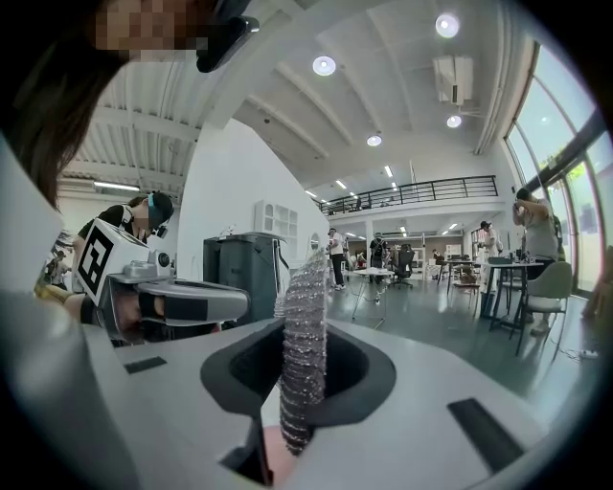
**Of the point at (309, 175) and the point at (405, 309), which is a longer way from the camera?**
The point at (309, 175) lies farther out.

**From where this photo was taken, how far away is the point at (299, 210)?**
11.7ft or so.

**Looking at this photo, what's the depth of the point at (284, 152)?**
Estimated at 18.9ft.

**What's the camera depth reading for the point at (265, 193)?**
9.3ft, roughly.

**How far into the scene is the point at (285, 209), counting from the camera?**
That's 9.6ft.

